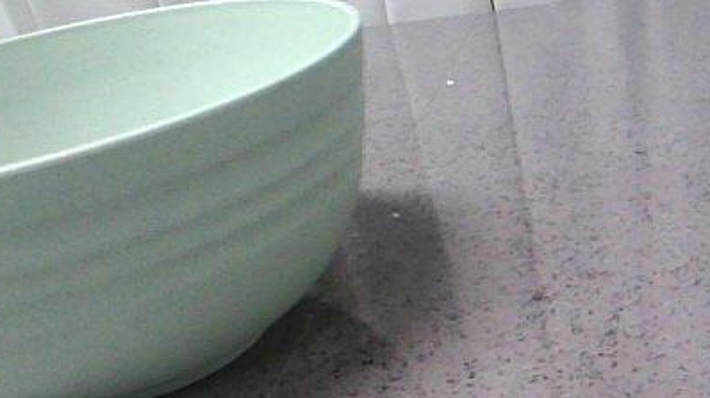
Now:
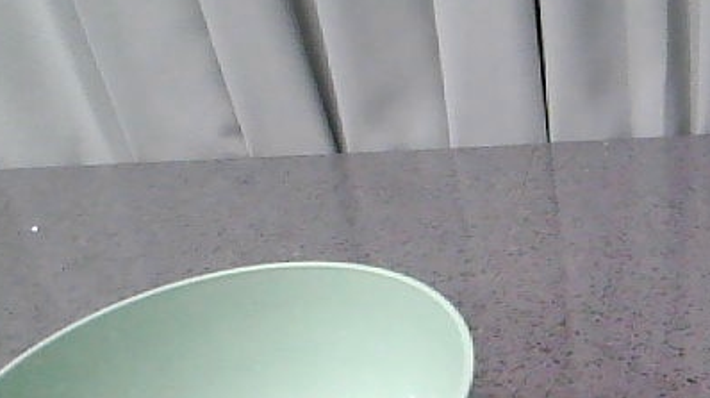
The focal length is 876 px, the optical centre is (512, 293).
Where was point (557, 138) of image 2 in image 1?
[502, 5]
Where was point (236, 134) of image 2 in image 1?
hidden
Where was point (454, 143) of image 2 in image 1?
[392, 19]
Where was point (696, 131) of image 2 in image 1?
out of view
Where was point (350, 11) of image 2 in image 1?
out of view
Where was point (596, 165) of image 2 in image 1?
[543, 22]
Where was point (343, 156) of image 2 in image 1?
hidden
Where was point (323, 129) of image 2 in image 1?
hidden
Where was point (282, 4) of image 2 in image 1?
out of view
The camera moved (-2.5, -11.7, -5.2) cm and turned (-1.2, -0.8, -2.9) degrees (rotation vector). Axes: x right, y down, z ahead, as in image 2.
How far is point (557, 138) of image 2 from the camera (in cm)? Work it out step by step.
In image 1: (502, 5)
Lens distortion: small
With the camera's turn undone = (502, 5) rotated by (1.2, 0.8, 2.9) degrees = (529, -15)
Disparity in y = -15 − 138 = -153 px
Pixels from centre = -15 − 293 = -308 px
Depth = (focal length × move down − pixels from centre × move ahead) / disparity = (876 × (-11.7) − (-308) × (-5.2)) / (-153) = (-10249.2 − 1601.6) / (-153) = -11850.8 / (-153) = 77.5 cm
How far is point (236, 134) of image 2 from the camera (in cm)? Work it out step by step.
In image 1: hidden, so can't triangulate
Depth by eye ≈ 82.2 cm
